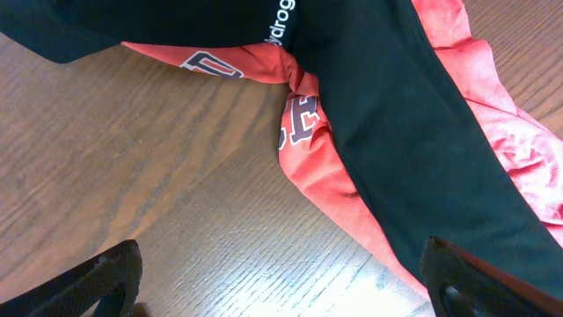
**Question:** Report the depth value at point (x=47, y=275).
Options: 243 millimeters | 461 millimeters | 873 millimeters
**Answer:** 243 millimeters

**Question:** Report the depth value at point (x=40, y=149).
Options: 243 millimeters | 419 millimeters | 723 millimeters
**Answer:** 243 millimeters

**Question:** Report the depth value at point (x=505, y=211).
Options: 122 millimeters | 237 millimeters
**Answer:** 237 millimeters

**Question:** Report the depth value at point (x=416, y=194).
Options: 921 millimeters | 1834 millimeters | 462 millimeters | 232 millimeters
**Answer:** 232 millimeters

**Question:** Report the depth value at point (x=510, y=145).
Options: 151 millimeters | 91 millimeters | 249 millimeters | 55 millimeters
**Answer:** 249 millimeters

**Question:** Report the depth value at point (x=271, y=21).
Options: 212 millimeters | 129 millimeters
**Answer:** 212 millimeters

